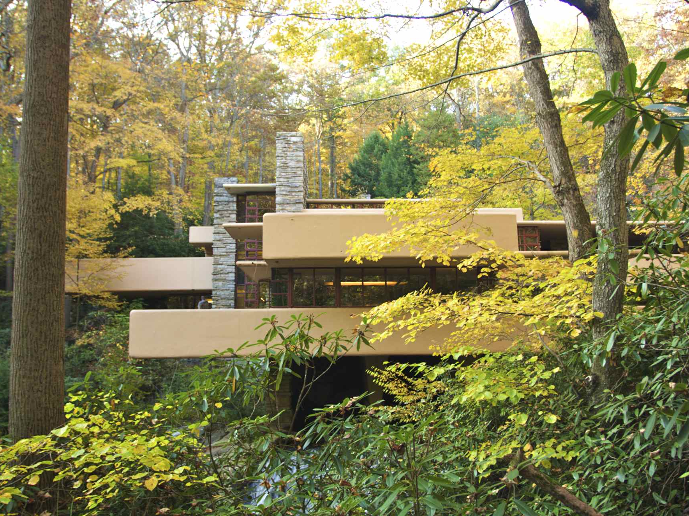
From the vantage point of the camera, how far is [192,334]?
9.60 m

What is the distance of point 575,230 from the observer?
19.0 ft

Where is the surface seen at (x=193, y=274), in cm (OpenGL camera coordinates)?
(-517, -58, -1808)

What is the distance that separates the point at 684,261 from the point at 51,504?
3865mm

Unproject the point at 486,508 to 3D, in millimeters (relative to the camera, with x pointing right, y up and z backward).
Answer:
(610, -1080, -2256)

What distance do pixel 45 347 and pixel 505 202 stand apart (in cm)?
1163

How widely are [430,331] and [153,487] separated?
25.4ft

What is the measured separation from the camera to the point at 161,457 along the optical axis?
257cm

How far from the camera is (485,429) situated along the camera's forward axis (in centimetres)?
429

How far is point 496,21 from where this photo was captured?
25.2 feet

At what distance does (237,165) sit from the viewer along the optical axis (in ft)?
77.0

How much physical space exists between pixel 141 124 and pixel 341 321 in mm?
11739

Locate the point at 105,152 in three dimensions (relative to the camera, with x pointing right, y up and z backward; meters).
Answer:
(-8.53, 3.79, -18.92)

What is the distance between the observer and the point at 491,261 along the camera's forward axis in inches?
406

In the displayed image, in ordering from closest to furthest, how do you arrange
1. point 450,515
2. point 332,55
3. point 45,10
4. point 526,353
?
point 450,515 < point 45,10 < point 526,353 < point 332,55

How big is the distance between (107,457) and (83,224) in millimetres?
14742

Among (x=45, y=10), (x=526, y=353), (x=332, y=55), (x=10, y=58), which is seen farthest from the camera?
(x=10, y=58)

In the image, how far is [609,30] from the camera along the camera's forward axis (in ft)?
16.3

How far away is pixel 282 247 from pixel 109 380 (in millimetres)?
3612

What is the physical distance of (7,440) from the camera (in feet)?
9.86

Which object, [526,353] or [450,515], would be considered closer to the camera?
[450,515]

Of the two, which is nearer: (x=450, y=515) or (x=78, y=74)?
(x=450, y=515)

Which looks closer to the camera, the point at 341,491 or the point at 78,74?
the point at 341,491
